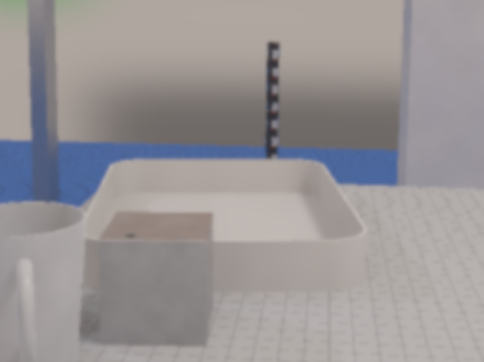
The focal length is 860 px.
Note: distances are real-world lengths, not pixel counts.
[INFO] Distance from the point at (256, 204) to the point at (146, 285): 41.3 cm
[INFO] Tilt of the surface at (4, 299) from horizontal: 85 degrees
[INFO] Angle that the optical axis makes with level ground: 13 degrees
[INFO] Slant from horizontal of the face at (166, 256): 90 degrees
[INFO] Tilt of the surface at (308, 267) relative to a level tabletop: 90 degrees
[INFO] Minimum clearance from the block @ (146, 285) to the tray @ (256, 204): 3.0 cm
